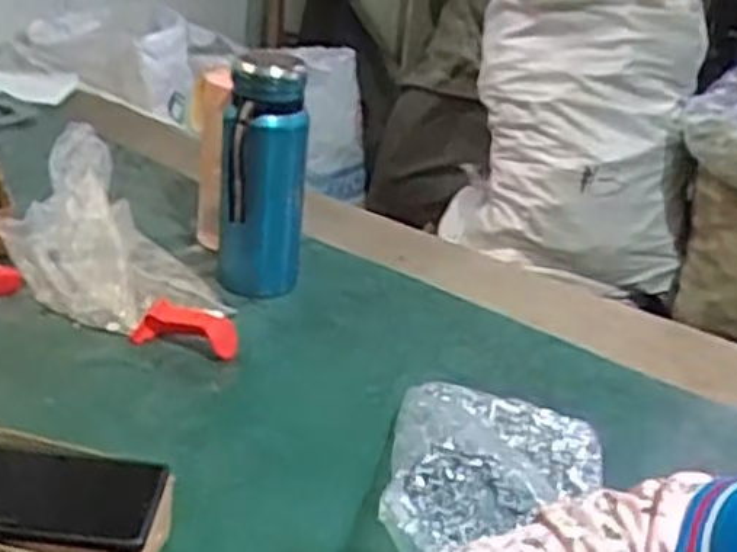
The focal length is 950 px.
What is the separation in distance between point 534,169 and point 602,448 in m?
0.86

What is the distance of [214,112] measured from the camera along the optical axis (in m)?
0.79

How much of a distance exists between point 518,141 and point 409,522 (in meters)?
1.03

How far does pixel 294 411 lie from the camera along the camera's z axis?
732 mm

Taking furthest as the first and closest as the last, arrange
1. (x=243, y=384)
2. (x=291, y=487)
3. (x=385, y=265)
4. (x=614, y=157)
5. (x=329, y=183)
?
(x=329, y=183)
(x=614, y=157)
(x=385, y=265)
(x=243, y=384)
(x=291, y=487)

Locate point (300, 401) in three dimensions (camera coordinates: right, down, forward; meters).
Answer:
(-0.054, 0.099, 0.753)

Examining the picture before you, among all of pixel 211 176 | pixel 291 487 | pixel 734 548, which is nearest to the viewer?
pixel 734 548

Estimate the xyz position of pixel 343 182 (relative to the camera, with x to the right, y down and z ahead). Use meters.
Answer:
(-0.045, -0.169, 1.715)

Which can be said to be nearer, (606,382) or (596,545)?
(596,545)

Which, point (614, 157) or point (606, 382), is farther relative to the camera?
point (614, 157)

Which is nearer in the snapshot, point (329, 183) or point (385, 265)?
point (385, 265)

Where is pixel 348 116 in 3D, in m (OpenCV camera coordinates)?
(-0.033, -0.257, 1.538)

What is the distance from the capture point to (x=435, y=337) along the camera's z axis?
891 mm

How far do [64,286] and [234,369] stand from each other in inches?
6.15

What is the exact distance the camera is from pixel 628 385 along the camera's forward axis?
0.87 m

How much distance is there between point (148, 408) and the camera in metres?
0.69

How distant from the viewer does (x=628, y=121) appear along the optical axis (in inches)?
54.10

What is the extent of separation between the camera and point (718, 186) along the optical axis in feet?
4.58

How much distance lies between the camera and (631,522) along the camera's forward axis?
333 millimetres

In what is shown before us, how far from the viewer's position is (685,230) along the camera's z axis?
5.352 ft

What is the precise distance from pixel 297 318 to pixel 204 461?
9.04 inches

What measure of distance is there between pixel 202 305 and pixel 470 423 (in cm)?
24.4

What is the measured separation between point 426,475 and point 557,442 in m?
0.11
